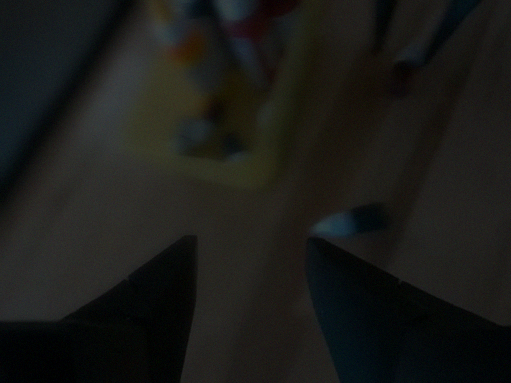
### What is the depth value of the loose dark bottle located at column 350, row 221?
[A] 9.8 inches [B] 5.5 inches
A

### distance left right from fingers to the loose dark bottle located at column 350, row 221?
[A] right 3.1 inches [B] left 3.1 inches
A

